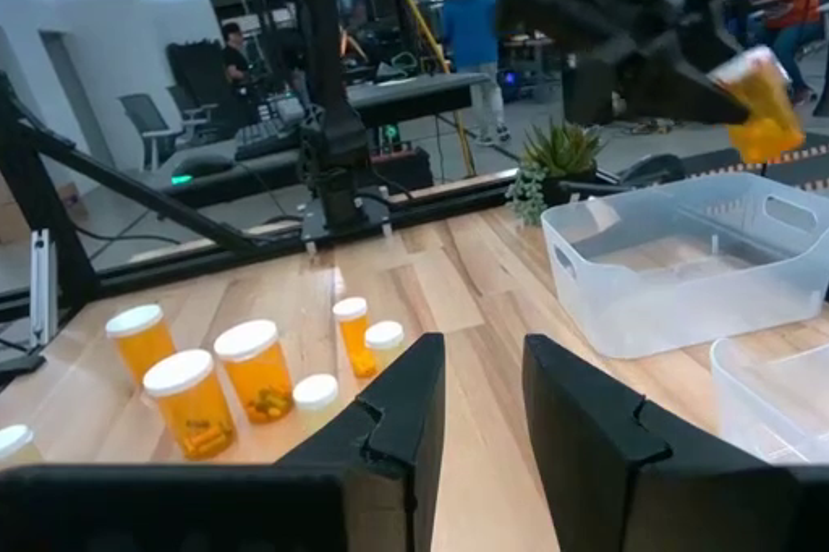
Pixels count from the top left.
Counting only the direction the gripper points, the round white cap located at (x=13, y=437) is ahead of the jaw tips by 159 mm.
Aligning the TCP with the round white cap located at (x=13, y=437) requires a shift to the left.
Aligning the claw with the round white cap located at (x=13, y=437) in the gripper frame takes 270 mm left and 154 mm down.
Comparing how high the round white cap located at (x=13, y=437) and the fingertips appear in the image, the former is lower.
